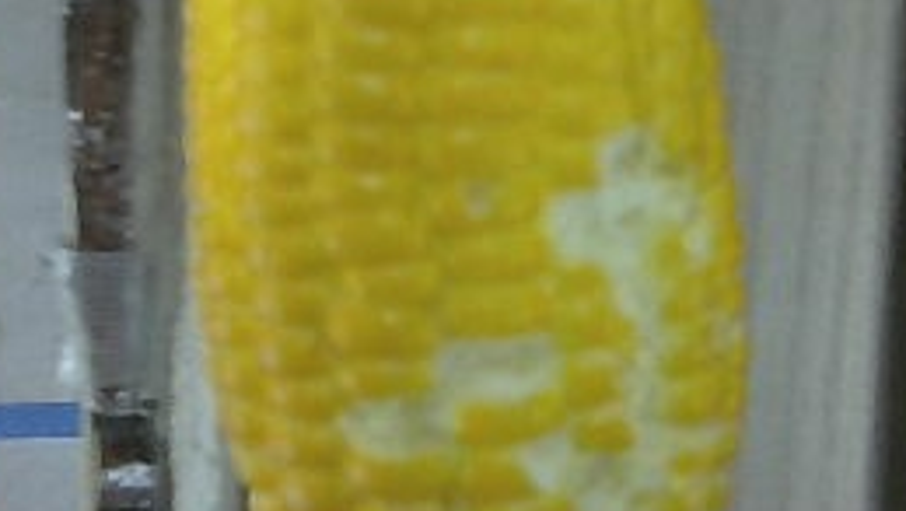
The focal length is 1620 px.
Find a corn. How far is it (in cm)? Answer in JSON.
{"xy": [463, 176], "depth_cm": 11.2}
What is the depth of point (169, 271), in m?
0.233
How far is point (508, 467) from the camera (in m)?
0.115
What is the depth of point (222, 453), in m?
0.238
